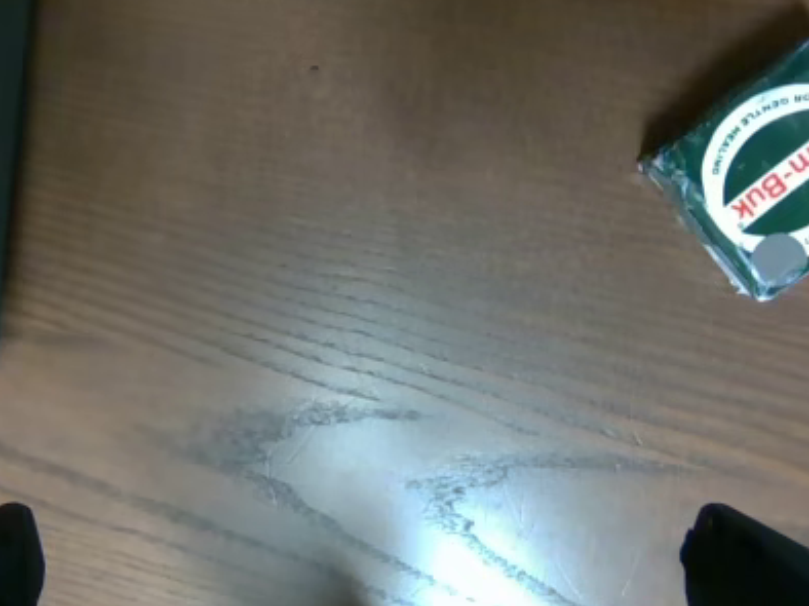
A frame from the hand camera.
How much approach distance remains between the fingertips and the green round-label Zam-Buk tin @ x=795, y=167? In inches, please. 5.6 in in the pointing direction.
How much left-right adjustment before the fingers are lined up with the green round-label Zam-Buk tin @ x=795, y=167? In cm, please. Roughly 14.3 cm to the right for the green round-label Zam-Buk tin @ x=795, y=167.
